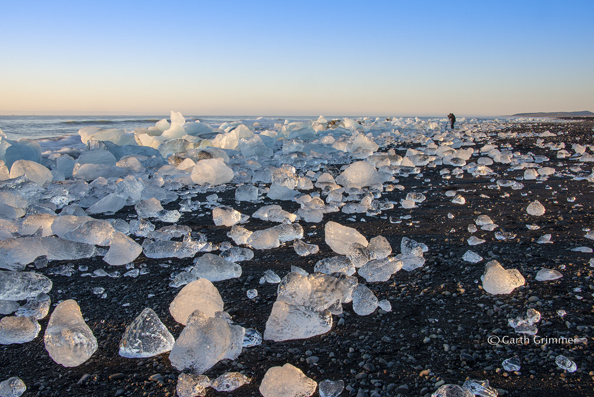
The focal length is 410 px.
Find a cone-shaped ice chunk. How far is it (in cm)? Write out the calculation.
Position in the image: (206, 343)
Endpoints: (169, 357), (244, 328)
Size in pixels = √((244 - 169)² + (357 - 328)²) = 80 px
True size ≈ 47.0 cm
Distance from the camera = focal length × true size / size in pixels = 410 × 47.0 / 80 = 240.9 cm
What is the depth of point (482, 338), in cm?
245.6
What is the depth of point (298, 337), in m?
2.54
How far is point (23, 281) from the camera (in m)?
3.03
